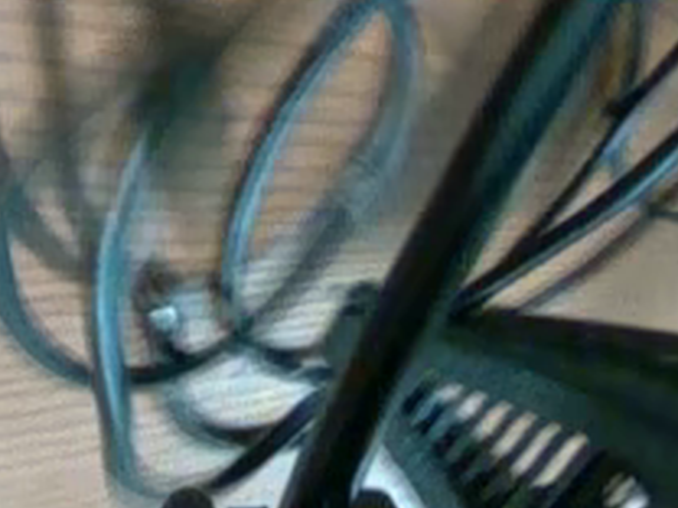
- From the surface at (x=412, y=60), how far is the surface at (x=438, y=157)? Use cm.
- ~3.9 cm
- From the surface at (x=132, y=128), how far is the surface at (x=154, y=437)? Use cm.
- ~9.2 cm
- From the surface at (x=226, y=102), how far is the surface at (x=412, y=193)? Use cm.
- ~7.8 cm
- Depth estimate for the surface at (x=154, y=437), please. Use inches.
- ~9.3 in
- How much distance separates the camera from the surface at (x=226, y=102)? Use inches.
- ~7.0 in
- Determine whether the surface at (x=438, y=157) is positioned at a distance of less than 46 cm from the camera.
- yes
